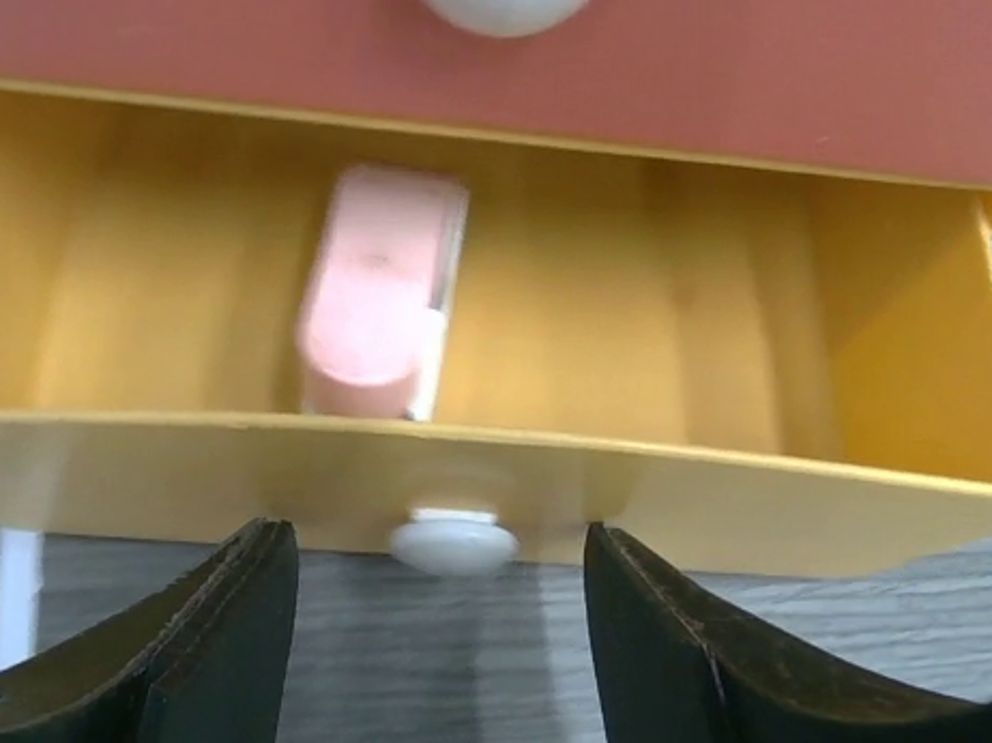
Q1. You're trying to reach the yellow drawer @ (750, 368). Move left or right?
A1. right

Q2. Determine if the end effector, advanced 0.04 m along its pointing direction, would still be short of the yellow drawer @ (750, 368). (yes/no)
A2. yes

